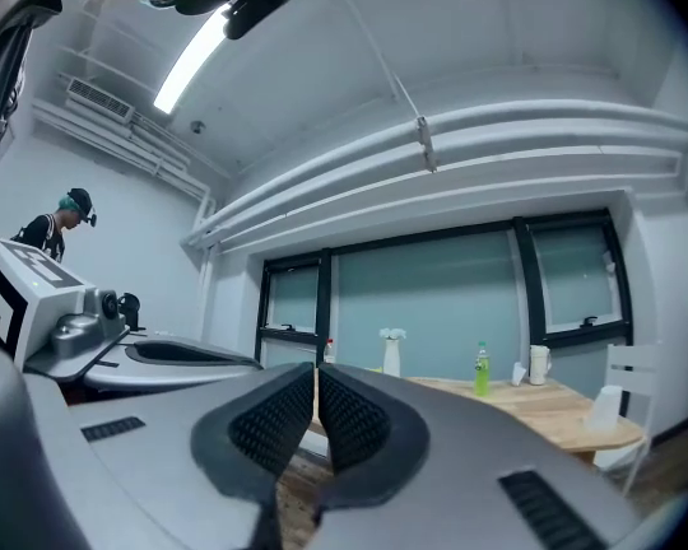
Prompt: Camera-to-spot at x=347, y=234 range?
Response: 5.2 feet.

Prompt: The spot at x=482, y=313 to the spot at x=347, y=234, how far?
Response: 3.9 feet.

Prompt: Not the pixel distance, the real one: how far is the spot at x=219, y=214 from the spot at x=447, y=322?
Response: 7.1 feet.

